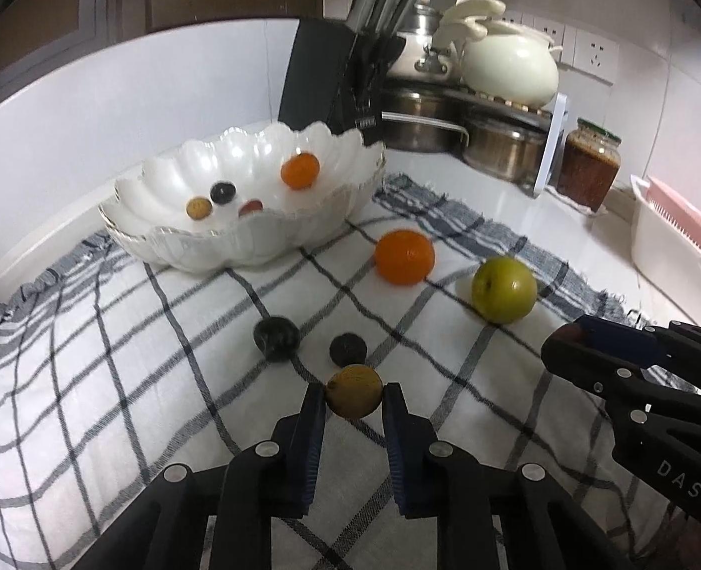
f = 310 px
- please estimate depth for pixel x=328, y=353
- approx. 18.7 cm
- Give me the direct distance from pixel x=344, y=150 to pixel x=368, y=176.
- approx. 8.4 cm
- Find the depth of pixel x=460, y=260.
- approx. 26.2 cm
